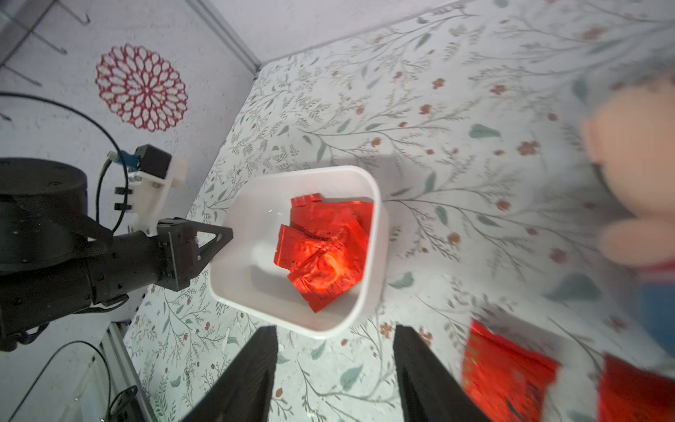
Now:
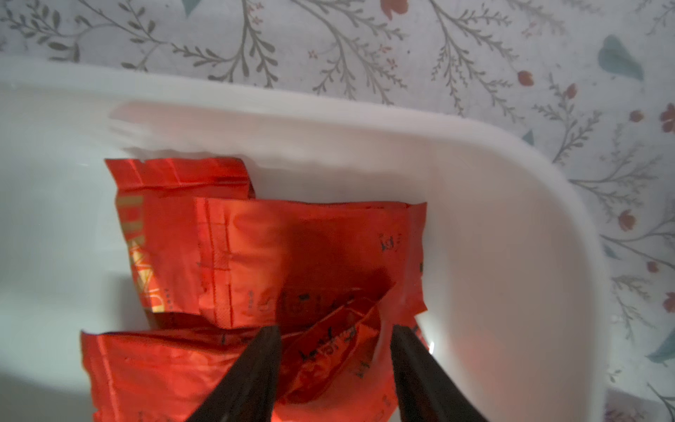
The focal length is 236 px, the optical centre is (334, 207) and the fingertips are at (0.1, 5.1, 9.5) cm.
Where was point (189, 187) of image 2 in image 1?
[304, 201]
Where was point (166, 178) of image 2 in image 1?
[302, 202]
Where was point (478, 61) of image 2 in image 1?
[407, 151]
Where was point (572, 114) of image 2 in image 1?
[457, 160]
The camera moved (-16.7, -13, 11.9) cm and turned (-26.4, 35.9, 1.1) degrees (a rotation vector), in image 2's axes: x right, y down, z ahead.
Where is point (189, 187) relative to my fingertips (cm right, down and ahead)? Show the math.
Match in image 1: (304, 201)
Lens distortion: small
Without the rotation = (304, 201) rotated by (26.4, -35.9, -1.1) degrees = (83, 52)
Shift in y = 52 - 187 = -135 px
Pixels from centre = 52 - 207 = -155 px
Depth = (focal length × move down - pixels from centre × move ahead) / shift = (236 × (-13) - (-155) × 11.9) / (-135) = (-3068 - (-1844.5)) / (-135) = -1223.5 / (-135) = 9.1 cm
Right of the camera = (x - centre x) × depth / focal length = (189 - 334) × 9.1 / 236 = -5.6 cm
Down from the camera = (y - centre y) × depth / focal length = (187 - 207) × 9.1 / 236 = -0.8 cm
Offset = (right, down, depth) - fingertips = (-5.6, -0.8, 9.1) - (0.1, 5.1, 9.5) = (-5.7, -5.9, -0.4) cm
Would the fingertips close on that exact spot? no
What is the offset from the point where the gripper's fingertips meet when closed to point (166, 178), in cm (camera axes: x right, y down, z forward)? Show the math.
Match in image 1: (302, 202)
Lens distortion: small
Without the rotation = (302, 202) rotated by (26.4, -35.9, -1.1) degrees = (79, 54)
Shift in y = 54 - 178 = -124 px
Pixels from centre = 54 - 207 = -153 px
Depth = (focal length × move down - pixels from centre × move ahead) / shift = (236 × (-13) - (-153) × 11.9) / (-124) = (-3068 - (-1820.7)) / (-124) = -1247.3 / (-124) = 10.1 cm
Right of the camera = (x - centre x) × depth / focal length = (166 - 334) × 10.1 / 236 = -7.2 cm
Down from the camera = (y - centre y) × depth / focal length = (178 - 207) × 10.1 / 236 = -1.2 cm
Offset = (right, down, depth) - fingertips = (-7.2, -1.2, 10.1) - (0.1, 5.1, 9.5) = (-7.3, -6.3, 0.6) cm
Would the fingertips close on that exact spot? no
